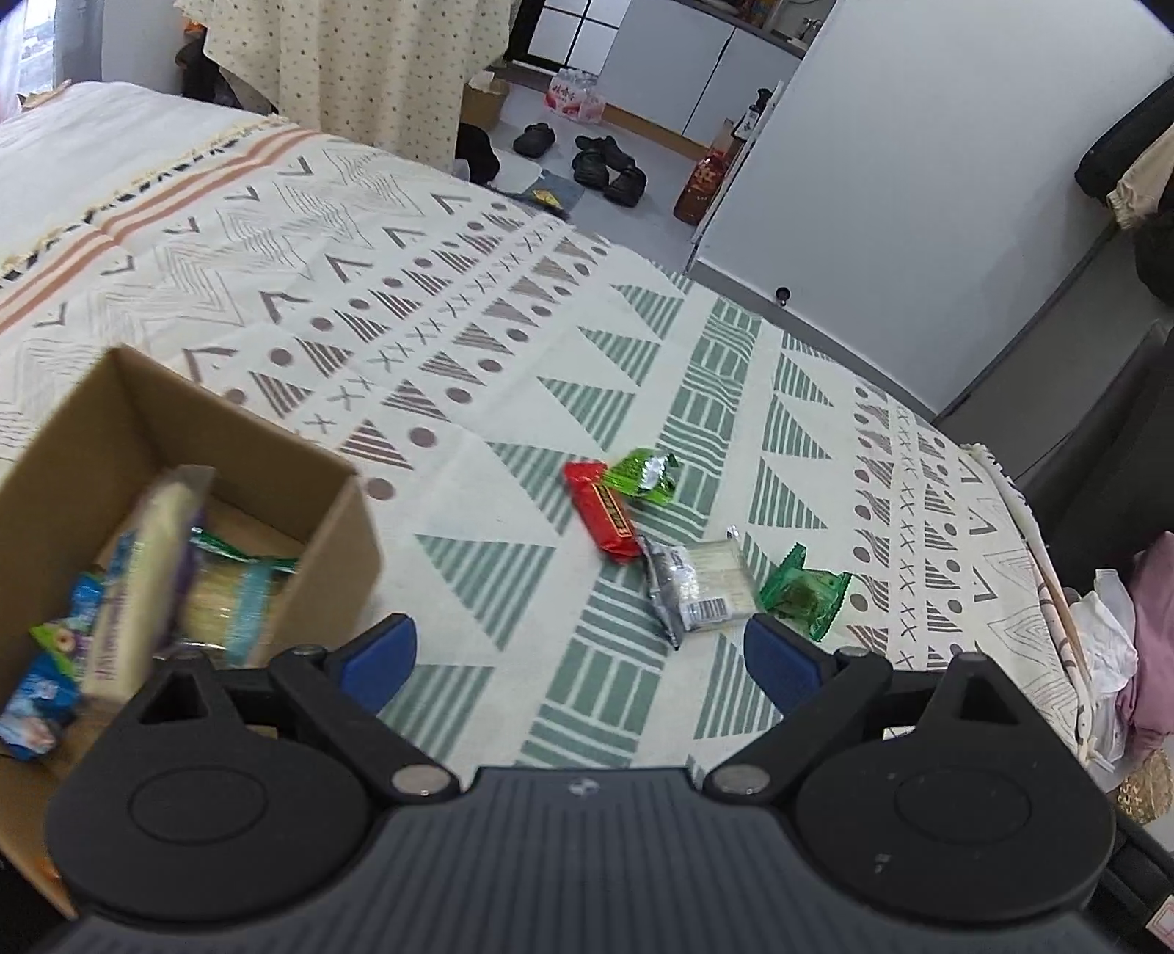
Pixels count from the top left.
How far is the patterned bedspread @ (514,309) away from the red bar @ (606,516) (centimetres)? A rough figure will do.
21
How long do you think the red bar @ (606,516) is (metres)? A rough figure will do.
0.07
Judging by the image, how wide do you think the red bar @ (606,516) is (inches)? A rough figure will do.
1
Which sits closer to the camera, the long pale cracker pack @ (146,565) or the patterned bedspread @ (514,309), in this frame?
long pale cracker pack
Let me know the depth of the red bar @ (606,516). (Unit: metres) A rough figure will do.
0.32
